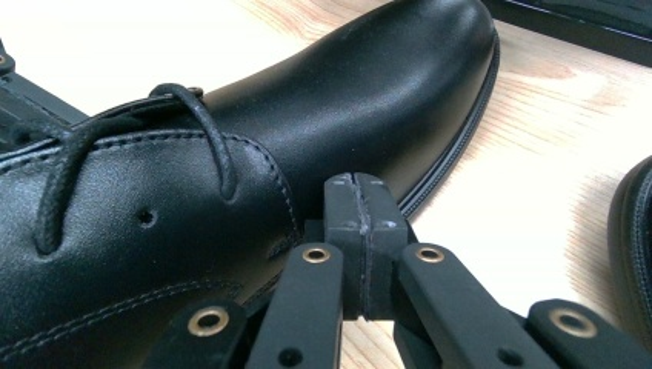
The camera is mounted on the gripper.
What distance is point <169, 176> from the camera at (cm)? 7.7 cm
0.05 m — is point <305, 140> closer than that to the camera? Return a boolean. false
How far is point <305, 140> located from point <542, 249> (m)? 0.109 m
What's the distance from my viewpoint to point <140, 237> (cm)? 7.3 cm
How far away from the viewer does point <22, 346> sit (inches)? 2.5 in
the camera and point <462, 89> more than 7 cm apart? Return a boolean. true
